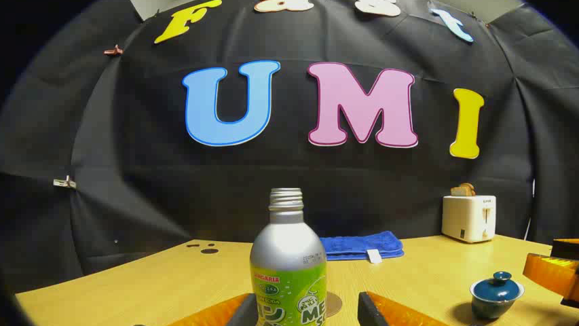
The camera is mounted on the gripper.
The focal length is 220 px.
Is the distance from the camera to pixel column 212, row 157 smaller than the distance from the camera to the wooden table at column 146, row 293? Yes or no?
no
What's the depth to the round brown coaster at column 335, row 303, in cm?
25.1 centimeters
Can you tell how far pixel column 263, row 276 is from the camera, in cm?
13.0 centimeters
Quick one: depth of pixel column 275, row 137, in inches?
23.8 inches
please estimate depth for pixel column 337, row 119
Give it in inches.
23.4 inches
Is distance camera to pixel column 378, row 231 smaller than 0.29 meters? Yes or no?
no
